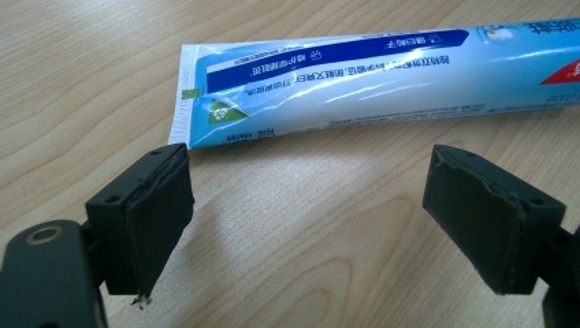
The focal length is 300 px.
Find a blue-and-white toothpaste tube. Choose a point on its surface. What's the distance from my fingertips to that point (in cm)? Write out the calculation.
Where the fingertips would meet: at (316, 169), depth ≈ 11.2 cm
Blue-and-white toothpaste tube: at (268, 88), depth ≈ 12.2 cm
Forward = object depth − fingertip depth = 12.2 − 11.2 = 1.0 cm
Right of the fingertips ≈ -1.9 cm
Down from the fingertips ≈ -3.3 cm
Total distance = √(forward² + right² + down²) = √(1.0² + (-1.9)² + (-3.3)²) = 3.9 cm
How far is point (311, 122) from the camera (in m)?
0.120
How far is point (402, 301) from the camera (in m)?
0.106
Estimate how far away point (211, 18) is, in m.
0.164
